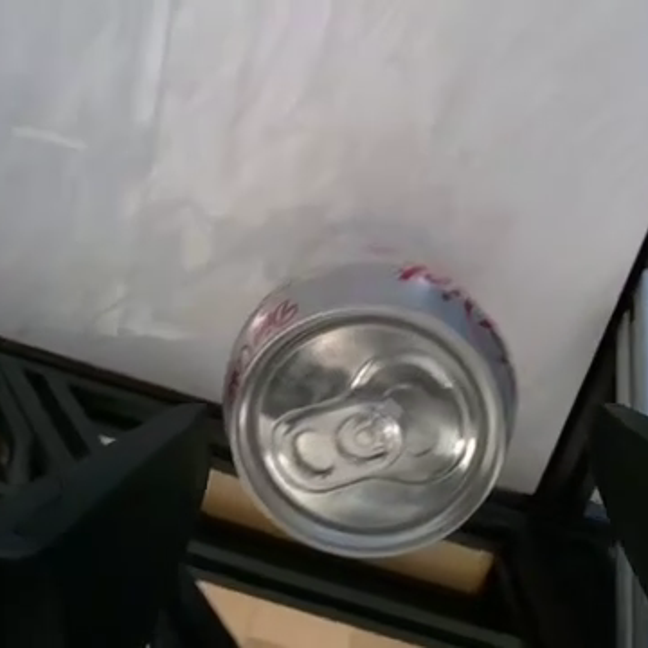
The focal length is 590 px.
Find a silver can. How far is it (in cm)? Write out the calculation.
Location: (368, 432)
Opposite edges: (369, 263), (369, 557)
Apparent size = 557 − 263 = 294 px
True size ≈ 6.5 cm
Distance = focal length × true size ÷ apparent size = 590 × 6.5 ÷ 294 = 13.0 cm
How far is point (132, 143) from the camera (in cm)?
22.7
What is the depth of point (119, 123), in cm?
22.5
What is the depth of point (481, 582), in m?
0.262
